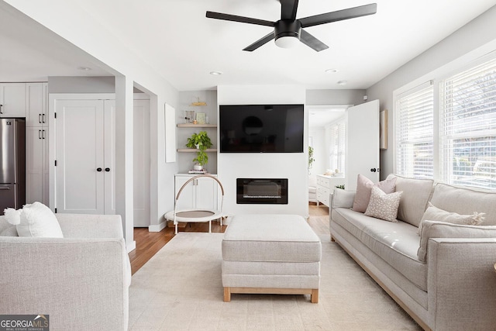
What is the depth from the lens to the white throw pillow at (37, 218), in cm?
160.5
